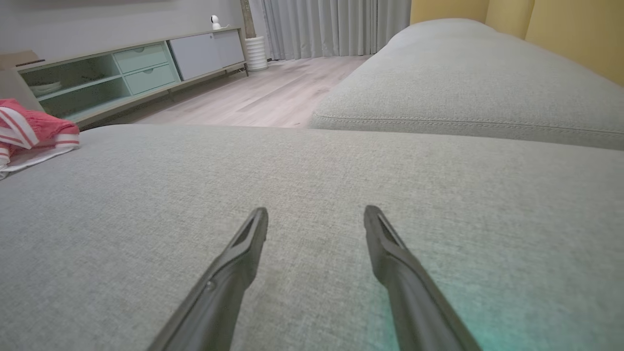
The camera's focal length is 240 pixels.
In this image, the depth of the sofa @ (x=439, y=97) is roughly 37.4 centimetres.
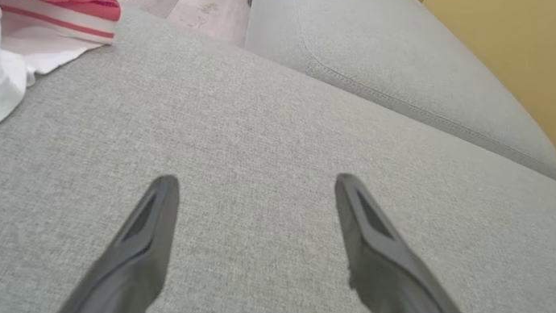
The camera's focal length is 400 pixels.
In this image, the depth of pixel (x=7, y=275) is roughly 13.6 centimetres.
